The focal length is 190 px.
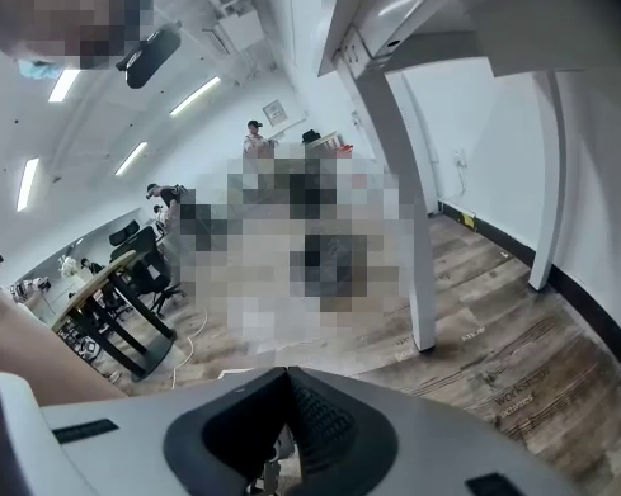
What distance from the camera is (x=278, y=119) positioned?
4351mm

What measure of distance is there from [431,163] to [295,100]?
456.2 cm

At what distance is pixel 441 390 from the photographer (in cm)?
39.7

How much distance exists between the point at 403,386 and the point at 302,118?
538.2 centimetres

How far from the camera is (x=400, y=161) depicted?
290mm

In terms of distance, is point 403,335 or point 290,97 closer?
point 403,335

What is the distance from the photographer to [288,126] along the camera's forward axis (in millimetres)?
4425

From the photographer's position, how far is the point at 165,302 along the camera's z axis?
2.130 metres

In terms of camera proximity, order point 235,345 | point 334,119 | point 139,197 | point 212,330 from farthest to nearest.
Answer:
point 139,197
point 334,119
point 212,330
point 235,345

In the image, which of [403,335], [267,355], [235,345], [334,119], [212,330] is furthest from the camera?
[334,119]

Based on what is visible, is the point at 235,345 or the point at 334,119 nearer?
the point at 235,345

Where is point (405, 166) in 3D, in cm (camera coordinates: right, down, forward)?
(15.4, -13.2, 29.3)

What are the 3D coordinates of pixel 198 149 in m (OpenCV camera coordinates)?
(-2.797, -2.662, 4.293)

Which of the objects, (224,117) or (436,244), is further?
(224,117)

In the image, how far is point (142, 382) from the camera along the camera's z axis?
34.79 inches

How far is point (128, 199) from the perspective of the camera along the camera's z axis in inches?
163.58

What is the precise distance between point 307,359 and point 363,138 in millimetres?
1278

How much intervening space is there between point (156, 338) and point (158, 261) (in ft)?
2.787

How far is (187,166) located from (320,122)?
355.8 centimetres

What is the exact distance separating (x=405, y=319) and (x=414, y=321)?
0.578 feet

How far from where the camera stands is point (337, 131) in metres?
2.778

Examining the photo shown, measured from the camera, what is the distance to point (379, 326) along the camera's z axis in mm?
669

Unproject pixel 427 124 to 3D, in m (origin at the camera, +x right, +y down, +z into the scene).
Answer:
(0.634, -0.671, 0.902)
